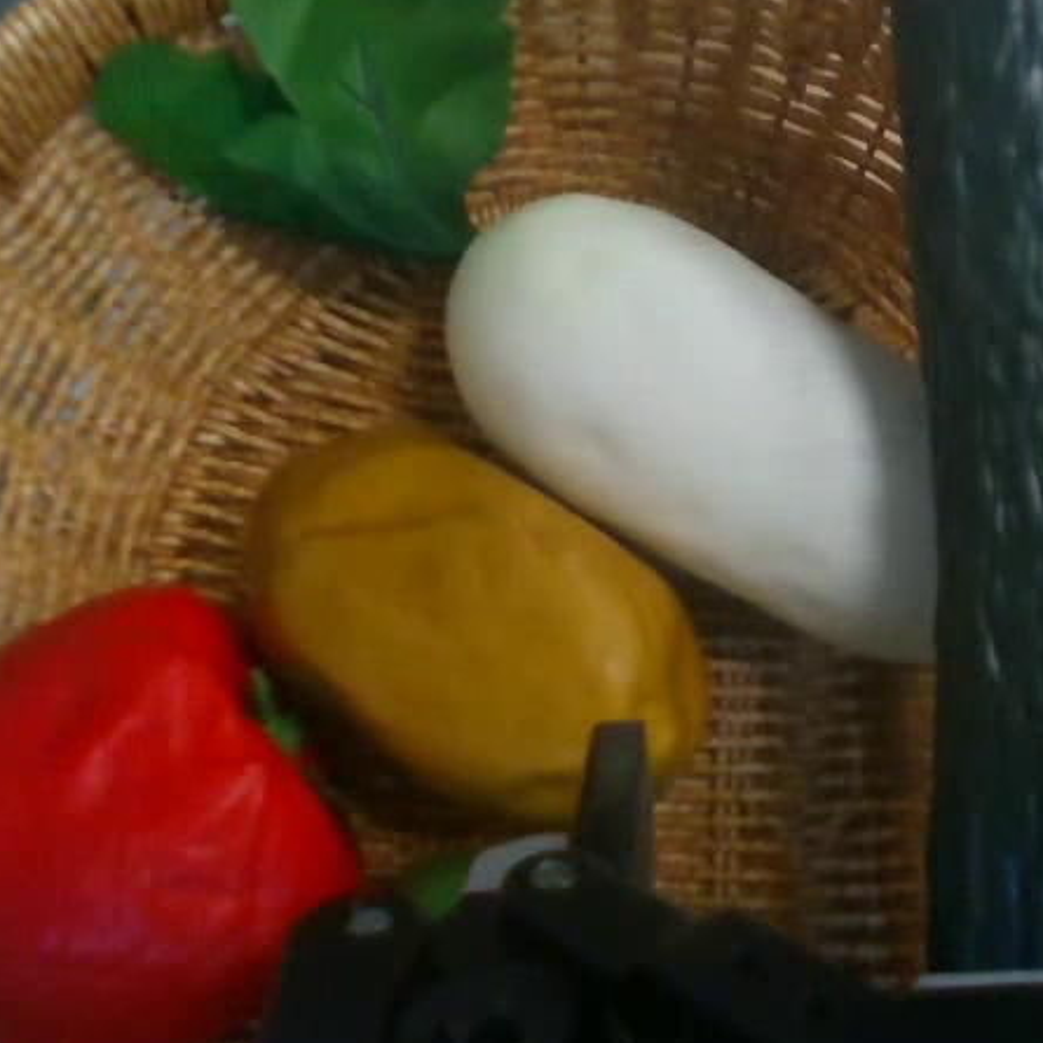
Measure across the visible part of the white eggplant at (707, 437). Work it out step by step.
True size: about 5.6 cm
Edges: (647, 544), (793, 288)
Size in the image = sqrt((793 - 647)^2 + (544 - 288)^2) = 295 px
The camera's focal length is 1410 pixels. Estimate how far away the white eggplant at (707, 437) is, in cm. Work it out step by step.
Distance from the camera = focal length * true size / size in the image = 1410 * 5.6 / 295 = 26.8 cm
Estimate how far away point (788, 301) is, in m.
0.265
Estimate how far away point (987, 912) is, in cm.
21.7
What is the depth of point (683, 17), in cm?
29.7
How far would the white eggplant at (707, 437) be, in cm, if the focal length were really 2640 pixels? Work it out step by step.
Distance from the camera = focal length * true size / size in the image = 2640 * 5.6 / 295 = 50.1 cm
